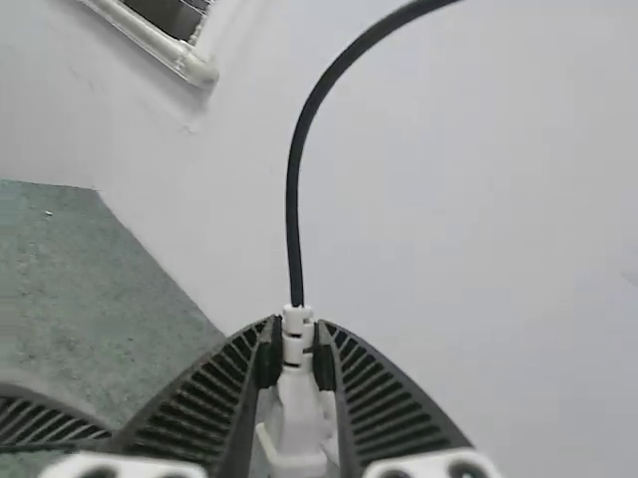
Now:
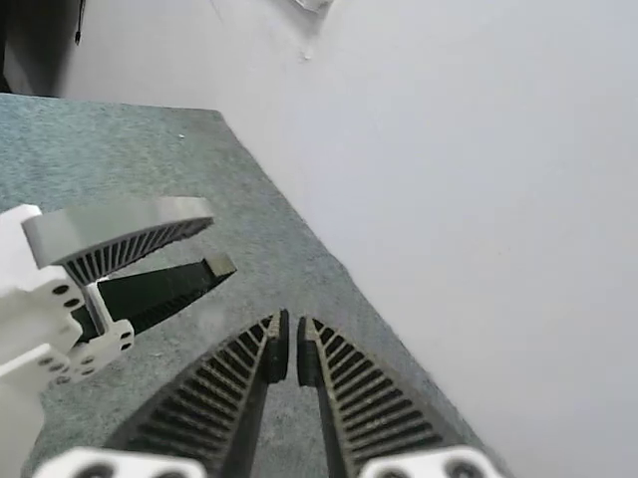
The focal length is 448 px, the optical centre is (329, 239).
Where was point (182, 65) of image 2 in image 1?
[53, 144]
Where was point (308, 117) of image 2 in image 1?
[196, 188]
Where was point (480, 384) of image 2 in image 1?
hidden
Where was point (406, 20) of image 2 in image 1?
[290, 93]
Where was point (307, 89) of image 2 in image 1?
[194, 161]
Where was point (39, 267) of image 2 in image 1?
out of view
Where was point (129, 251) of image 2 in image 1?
moved
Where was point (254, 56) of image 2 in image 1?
[136, 131]
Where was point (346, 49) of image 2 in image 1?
[233, 121]
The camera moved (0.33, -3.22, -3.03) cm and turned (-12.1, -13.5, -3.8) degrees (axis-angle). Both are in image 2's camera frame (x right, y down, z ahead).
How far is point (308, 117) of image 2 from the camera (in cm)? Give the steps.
In image 1: (196, 188)
Lens distortion: small
With the camera's turn undone = (196, 188) rotated by (12.1, 13.5, 3.8) degrees = (309, 87)
Disparity in y = 87 − 117 = -30 px
Pixels from centre = 87 − 239 = -152 px
Depth = (focal length × move down − pixels from centre × move ahead) ÷ disparity = (448 × (-3.22) − (-152) × (-3.03)) ÷ (-30) = (-1442.56 − 460.56) ÷ (-30) = -1903.12 ÷ (-30) = 63.4 cm
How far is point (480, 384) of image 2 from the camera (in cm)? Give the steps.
In image 1: hidden, so can't triangulate
Estimated depth ≈ 51.9 cm
